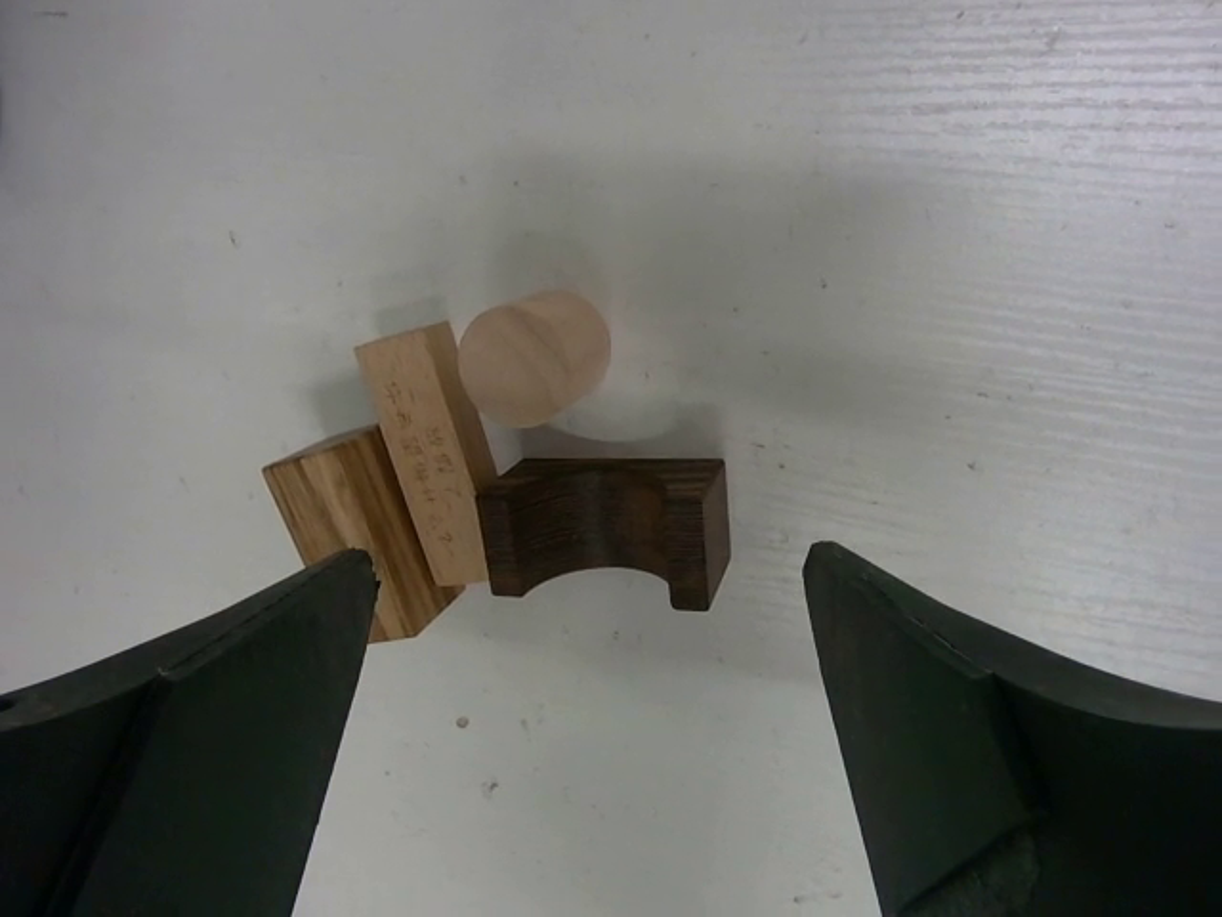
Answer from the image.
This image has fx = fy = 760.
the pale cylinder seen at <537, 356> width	2.7 centimetres
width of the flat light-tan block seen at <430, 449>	2.7 centimetres
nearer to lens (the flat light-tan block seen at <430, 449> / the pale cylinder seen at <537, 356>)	the pale cylinder
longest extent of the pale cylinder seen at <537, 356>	3.9 centimetres
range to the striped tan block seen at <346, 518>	20.9 centimetres
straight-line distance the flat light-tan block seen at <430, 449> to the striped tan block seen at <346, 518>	3.0 centimetres
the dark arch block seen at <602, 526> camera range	20.4 centimetres
